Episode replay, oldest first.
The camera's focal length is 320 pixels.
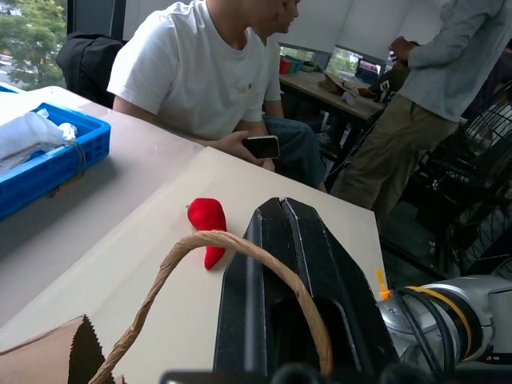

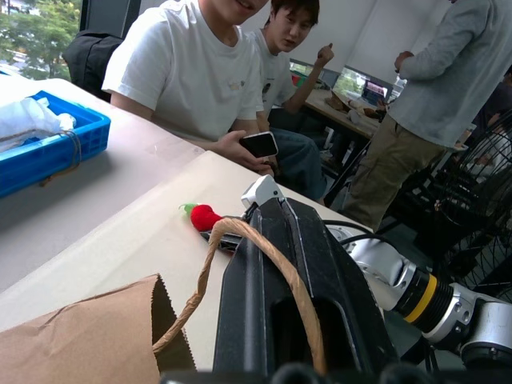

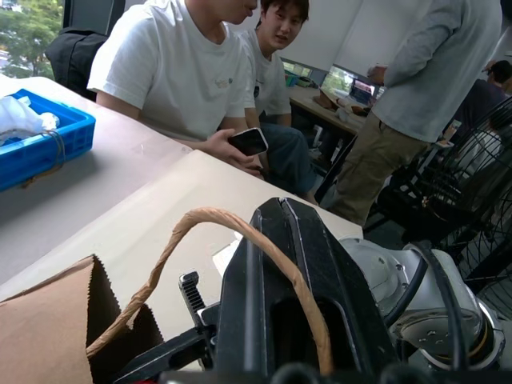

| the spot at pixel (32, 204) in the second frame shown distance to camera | 38.8 cm. |
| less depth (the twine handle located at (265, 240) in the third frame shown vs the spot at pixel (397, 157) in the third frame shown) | The twine handle located at (265, 240) in the third frame shown. |
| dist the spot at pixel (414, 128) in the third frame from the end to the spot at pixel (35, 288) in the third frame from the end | 137.4 cm. |
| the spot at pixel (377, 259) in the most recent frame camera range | 23.7 cm. |
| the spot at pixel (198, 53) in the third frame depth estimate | 79.2 cm. |
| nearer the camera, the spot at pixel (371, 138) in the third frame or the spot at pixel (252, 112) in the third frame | The spot at pixel (252, 112) in the third frame. |
